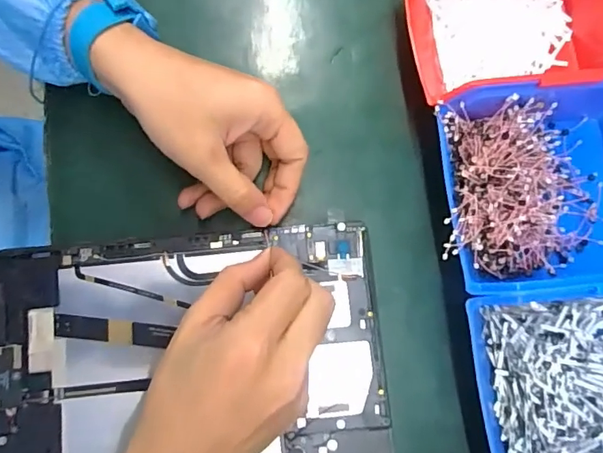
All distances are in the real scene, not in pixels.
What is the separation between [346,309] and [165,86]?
174mm

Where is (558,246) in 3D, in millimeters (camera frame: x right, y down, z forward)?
(169, 12, 334)

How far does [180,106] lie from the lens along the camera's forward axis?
0.264 meters

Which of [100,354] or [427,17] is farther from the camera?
[427,17]

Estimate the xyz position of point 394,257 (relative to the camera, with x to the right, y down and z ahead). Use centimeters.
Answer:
(6.4, 2.1, 34.5)

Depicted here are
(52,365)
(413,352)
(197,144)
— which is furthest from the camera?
(413,352)

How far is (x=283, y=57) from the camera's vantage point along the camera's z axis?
0.356 meters

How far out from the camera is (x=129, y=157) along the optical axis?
1.140 feet

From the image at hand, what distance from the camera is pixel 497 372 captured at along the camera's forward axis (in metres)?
0.313

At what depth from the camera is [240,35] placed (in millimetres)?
356

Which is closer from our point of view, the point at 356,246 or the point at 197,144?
the point at 197,144

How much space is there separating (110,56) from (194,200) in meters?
0.099

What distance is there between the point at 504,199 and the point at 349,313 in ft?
0.398

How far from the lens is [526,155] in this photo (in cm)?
31.6

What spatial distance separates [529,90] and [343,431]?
23.3 centimetres

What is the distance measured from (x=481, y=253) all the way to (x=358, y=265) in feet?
0.246

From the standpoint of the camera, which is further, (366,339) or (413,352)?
(413,352)

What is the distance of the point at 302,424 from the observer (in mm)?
303

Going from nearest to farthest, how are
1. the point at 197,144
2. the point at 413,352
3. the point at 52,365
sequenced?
the point at 197,144 → the point at 52,365 → the point at 413,352

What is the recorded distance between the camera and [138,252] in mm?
309

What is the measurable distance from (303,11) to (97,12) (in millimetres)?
158

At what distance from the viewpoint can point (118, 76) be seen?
0.262 metres

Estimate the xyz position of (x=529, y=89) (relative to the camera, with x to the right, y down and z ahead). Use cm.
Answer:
(13.6, -8.3, 29.6)
